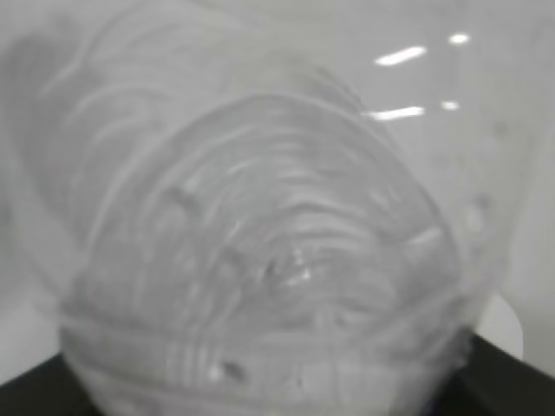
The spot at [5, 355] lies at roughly 21.3 cm from the camera.
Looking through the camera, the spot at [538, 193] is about 42.2 cm away.
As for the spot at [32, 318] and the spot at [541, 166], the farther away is the spot at [541, 166].
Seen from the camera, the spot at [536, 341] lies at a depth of 50.6 cm.
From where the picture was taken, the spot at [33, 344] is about 22.2 cm away.
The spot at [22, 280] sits 23.8 cm from the camera.
